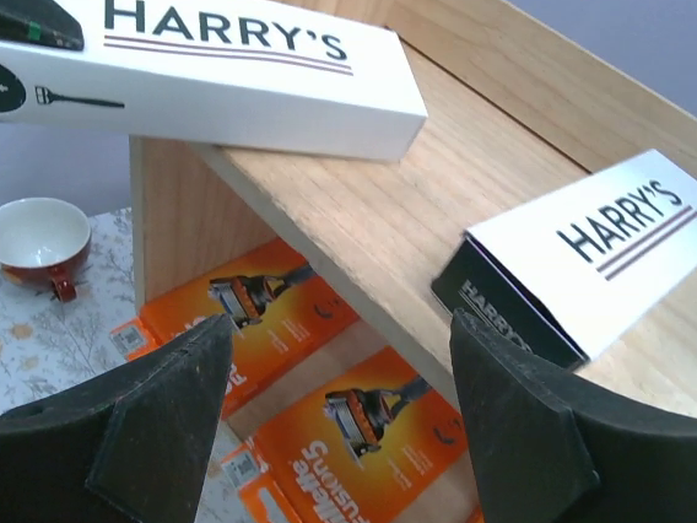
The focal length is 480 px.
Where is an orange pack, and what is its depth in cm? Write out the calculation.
Pixel: (338, 464)
Edge pixels: (307, 397), (392, 518)
Size in pixels = √((392 - 307)² + (518 - 397)²) = 148 px
True size ≈ 9.8 cm
Distance = focal length · true size / size in pixels = 480 · 9.8 / 148 = 31.8 cm
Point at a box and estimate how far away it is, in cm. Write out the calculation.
Pixel: (561, 271)
Edge pixels: (536, 199), (641, 316)
Size in pixels = √((641 - 536)² + (316 - 199)²) = 157 px
True size ≈ 5.6 cm
Distance = focal length · true size / size in pixels = 480 · 5.6 / 157 = 17.1 cm
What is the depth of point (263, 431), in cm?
32.6
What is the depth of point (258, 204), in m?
0.204
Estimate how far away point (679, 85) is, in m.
0.399
